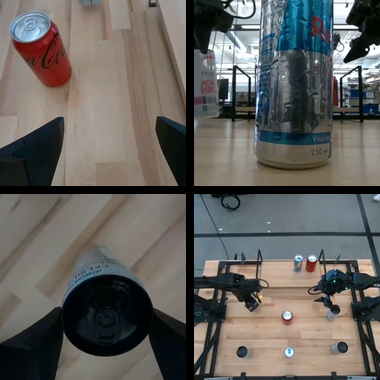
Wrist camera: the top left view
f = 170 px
Determine how far the end effector tips are from the cola can near (42, 49). Round it. I'd put it at 6 inches.
